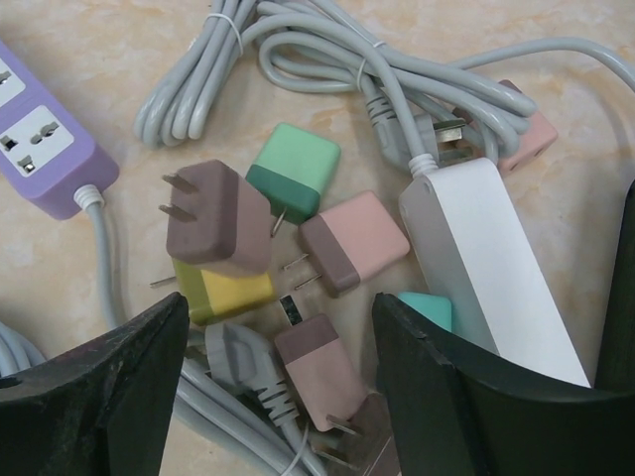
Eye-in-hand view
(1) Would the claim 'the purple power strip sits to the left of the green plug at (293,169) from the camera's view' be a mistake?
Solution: No
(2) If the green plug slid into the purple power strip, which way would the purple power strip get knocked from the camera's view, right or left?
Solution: Left
